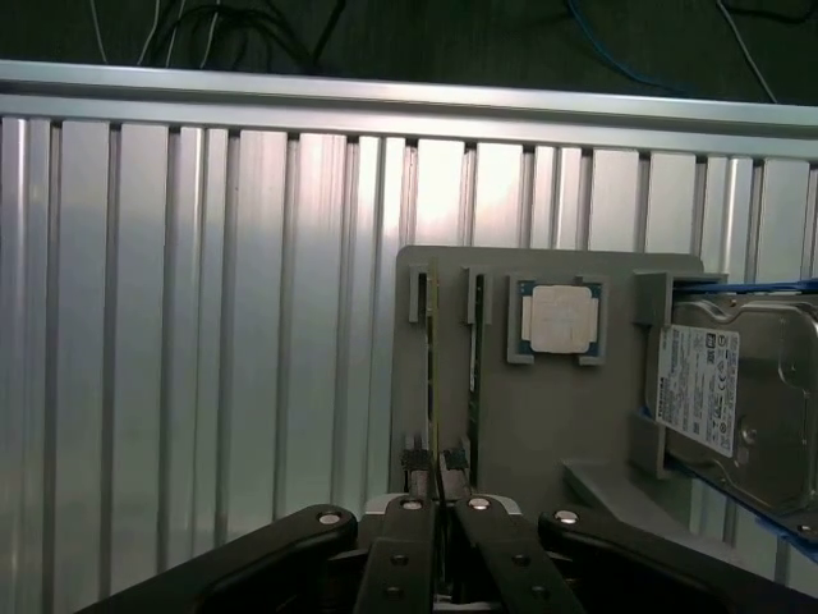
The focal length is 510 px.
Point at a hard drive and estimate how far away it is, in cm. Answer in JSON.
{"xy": [750, 441], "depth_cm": 23.2}
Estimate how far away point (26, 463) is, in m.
0.344
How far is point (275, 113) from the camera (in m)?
0.339
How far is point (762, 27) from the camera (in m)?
1.198
